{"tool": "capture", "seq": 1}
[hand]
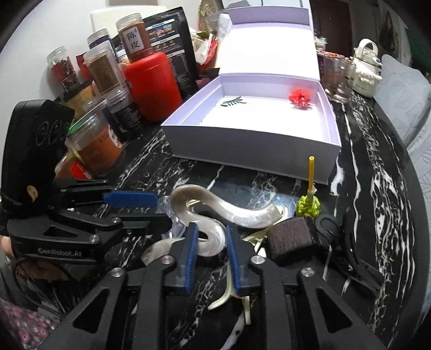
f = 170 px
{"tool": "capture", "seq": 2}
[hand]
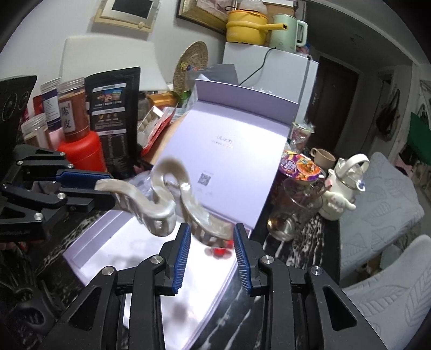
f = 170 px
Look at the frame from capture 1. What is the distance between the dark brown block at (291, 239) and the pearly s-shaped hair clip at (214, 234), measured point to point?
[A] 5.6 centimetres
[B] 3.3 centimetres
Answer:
A
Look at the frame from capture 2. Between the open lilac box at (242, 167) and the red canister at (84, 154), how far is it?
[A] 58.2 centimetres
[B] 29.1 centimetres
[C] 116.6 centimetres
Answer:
B
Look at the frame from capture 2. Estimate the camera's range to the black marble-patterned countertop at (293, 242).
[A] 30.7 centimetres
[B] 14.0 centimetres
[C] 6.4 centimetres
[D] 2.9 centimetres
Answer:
A
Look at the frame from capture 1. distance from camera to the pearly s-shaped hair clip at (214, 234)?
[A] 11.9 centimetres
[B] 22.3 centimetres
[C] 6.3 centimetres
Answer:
A
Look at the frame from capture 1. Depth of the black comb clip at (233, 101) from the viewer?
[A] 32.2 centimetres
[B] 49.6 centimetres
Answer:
A
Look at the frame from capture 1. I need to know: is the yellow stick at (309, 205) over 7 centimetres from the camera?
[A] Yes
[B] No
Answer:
A
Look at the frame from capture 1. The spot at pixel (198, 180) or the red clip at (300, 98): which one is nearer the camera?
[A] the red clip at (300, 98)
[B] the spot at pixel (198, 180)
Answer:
B
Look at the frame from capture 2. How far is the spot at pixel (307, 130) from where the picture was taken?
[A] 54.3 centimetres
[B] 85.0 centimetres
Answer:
A
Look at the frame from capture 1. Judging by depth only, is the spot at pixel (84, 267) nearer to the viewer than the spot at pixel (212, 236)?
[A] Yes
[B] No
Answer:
A
